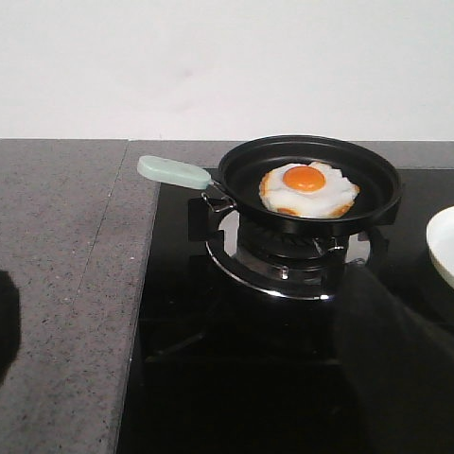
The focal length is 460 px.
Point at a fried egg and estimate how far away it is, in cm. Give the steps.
Location: (314, 189)
Opposite edges: (259, 190), (358, 190)
Size in the image = 358 − 259 = 99 px
Actual size ≈ 9.1 cm
Depth = focal length × actual size ÷ size in the image = 460 × 9.1 ÷ 99 = 42.3 cm
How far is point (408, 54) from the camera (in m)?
0.642
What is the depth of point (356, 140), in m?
0.715
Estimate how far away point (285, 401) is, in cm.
32.8
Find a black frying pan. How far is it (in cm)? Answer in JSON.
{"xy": [244, 165], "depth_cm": 48.7}
